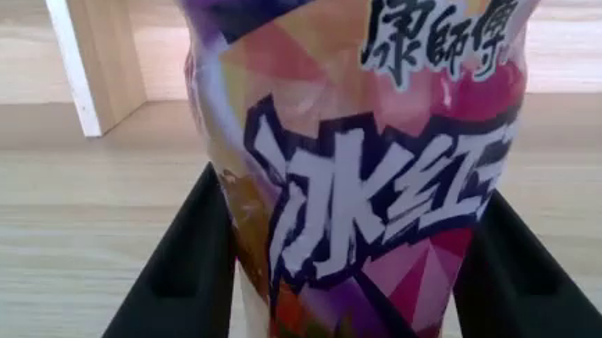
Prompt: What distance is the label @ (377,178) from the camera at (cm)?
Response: 6.8 centimetres

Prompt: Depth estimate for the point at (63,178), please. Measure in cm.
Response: 35.4 centimetres

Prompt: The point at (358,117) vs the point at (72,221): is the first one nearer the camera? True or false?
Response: true

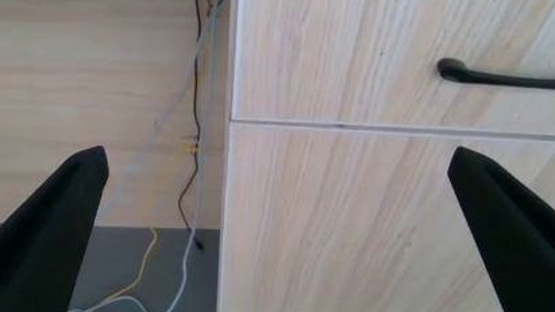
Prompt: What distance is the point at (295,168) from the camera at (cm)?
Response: 43.8 centimetres

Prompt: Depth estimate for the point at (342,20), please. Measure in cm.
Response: 33.6 centimetres

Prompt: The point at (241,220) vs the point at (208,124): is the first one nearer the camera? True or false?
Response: true

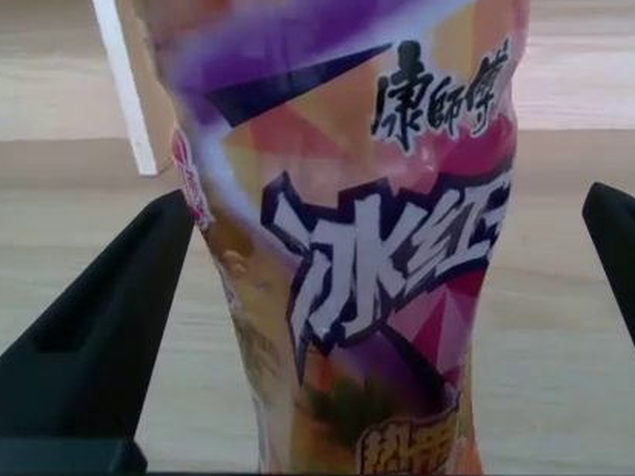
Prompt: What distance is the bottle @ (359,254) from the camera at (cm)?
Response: 7.1 centimetres

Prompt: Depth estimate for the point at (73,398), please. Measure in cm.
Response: 7.0 centimetres

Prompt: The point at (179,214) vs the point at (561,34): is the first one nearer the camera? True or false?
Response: true

